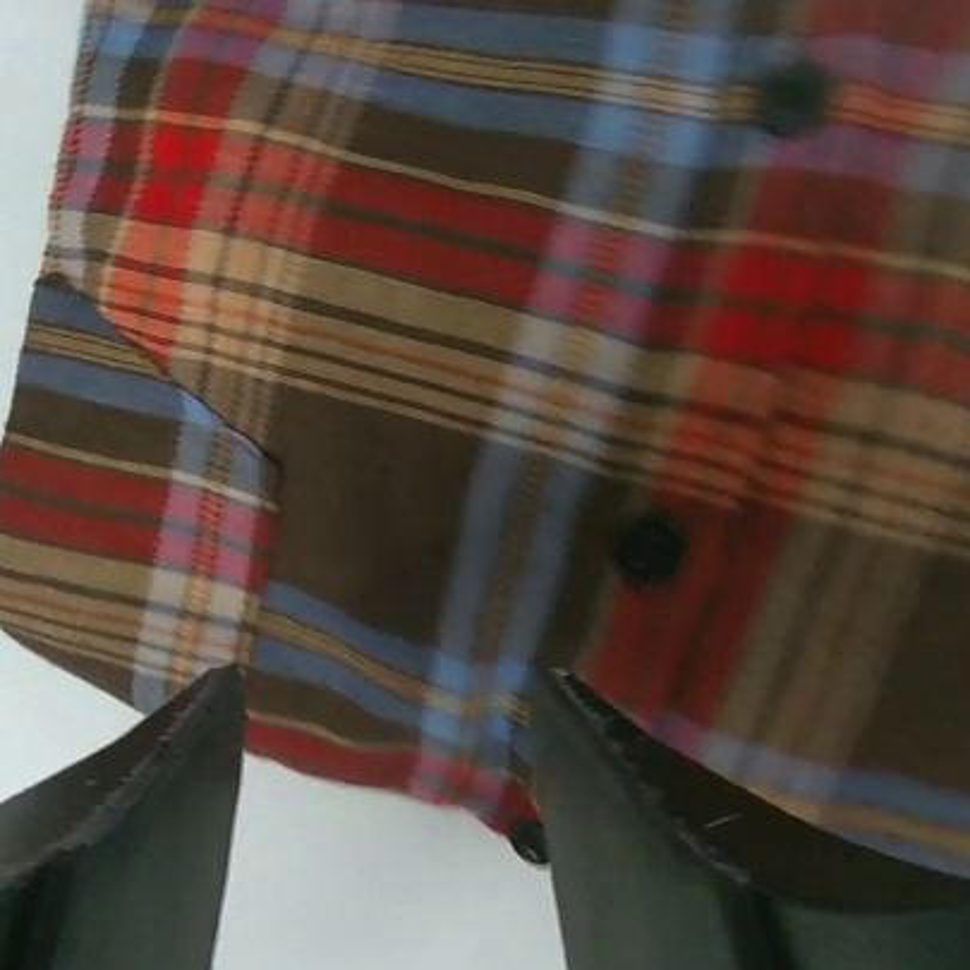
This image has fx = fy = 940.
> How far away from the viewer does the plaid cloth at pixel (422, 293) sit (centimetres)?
Roughly 17.2 cm.
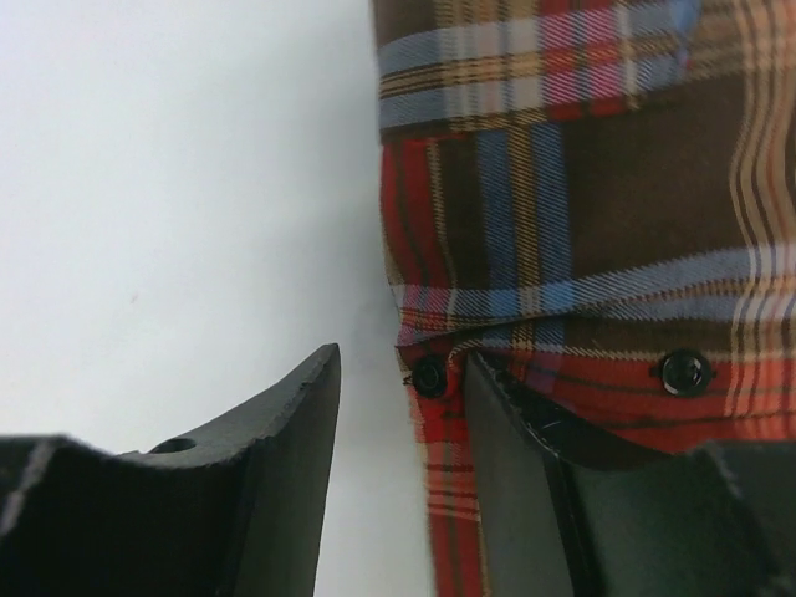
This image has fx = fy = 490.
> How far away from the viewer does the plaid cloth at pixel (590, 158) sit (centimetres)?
Roughly 12.6 cm.
